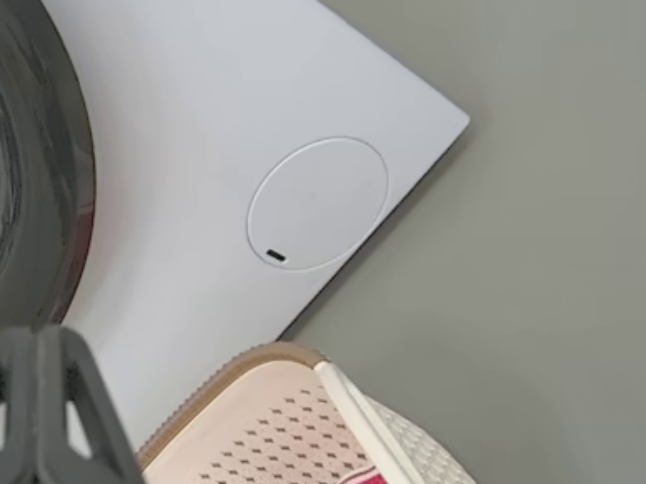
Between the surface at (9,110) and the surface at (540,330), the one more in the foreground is the surface at (9,110).
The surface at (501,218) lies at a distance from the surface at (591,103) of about ten centimetres.
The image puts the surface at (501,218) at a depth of sixty-six centimetres.
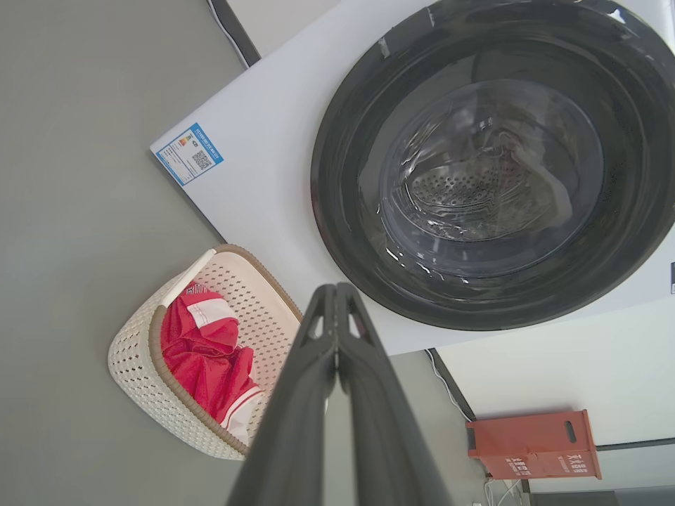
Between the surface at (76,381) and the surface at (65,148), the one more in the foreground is the surface at (76,381).
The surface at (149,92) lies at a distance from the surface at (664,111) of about eighty centimetres.
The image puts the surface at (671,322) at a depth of one hundred seven centimetres.
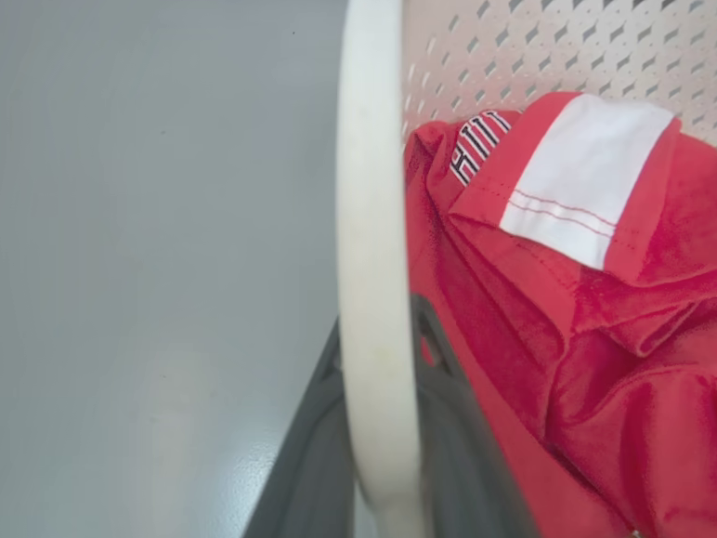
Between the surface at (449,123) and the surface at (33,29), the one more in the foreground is the surface at (449,123).
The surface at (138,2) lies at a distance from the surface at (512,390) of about thirty centimetres.
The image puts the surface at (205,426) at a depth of twenty-three centimetres.
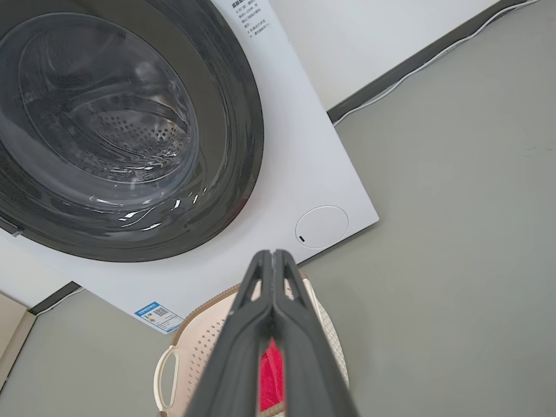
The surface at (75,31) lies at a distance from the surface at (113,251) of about thirty-six centimetres.
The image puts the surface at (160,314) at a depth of seventy-four centimetres.
